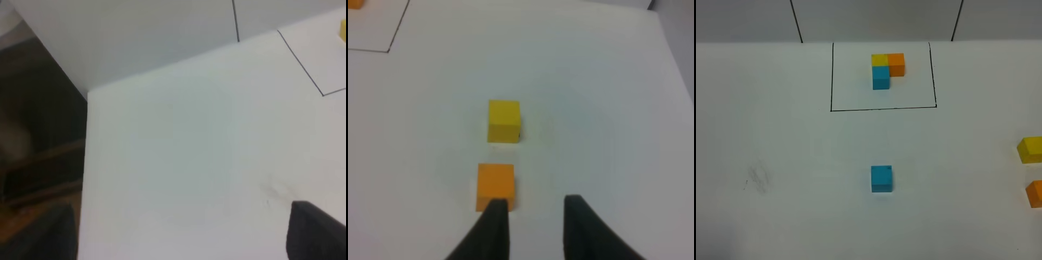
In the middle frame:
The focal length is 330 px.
1. Determine whether the yellow cube at [504, 121] is wider than 0.7 inches. True or false?
True
2. Determine the distance from the orange cube at [495, 186] to the yellow cube at [504, 121]. A rough figure will do. Don't use digits.
Three inches
3. What's the depth to the orange cube at [495, 186]? A rough figure will do. Don't use digits.
Fourteen inches
4. The yellow cube at [504, 121] is how far from the camera? A rough figure will do. Don't use digits.
Sixteen inches
